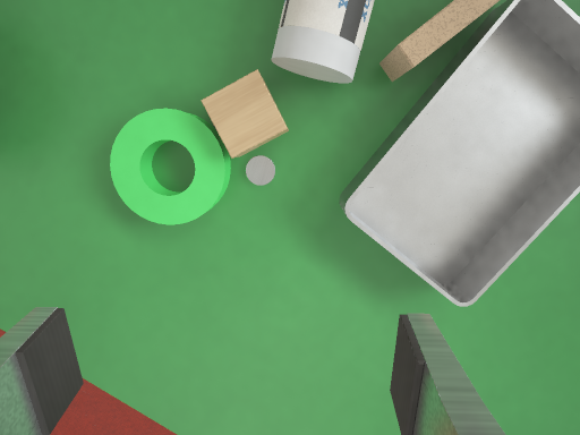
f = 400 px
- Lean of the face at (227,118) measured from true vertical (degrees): 90°
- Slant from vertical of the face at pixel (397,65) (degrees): 0°
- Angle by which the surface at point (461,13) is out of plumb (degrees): 90°
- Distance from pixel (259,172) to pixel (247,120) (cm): 4 cm
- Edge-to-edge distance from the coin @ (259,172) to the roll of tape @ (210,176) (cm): 1 cm
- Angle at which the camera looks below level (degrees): 80°
